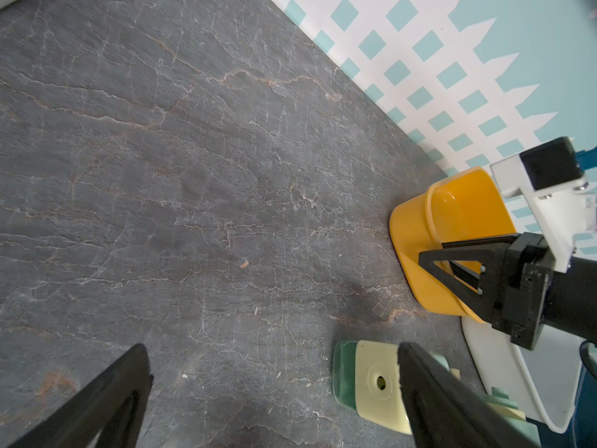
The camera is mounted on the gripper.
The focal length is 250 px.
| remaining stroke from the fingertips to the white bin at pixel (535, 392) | 4.6 inches |
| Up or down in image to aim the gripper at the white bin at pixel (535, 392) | down |
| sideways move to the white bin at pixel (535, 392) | 12.5 inches right |
